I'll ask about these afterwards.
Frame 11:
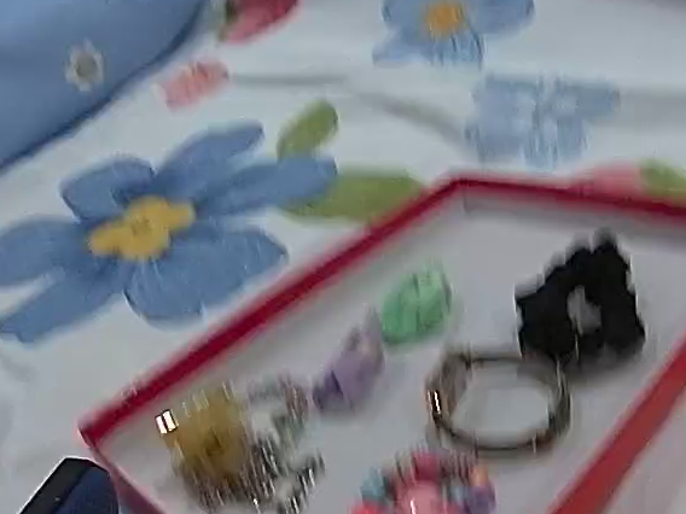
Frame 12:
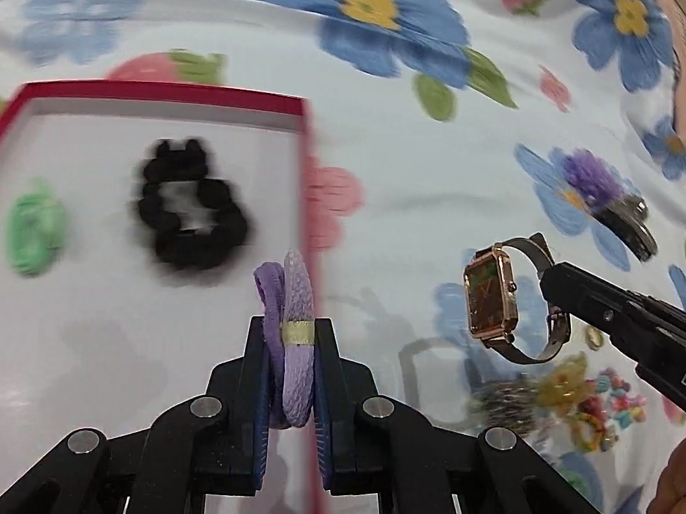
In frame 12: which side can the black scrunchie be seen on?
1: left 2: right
1
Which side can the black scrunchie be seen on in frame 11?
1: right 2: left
1
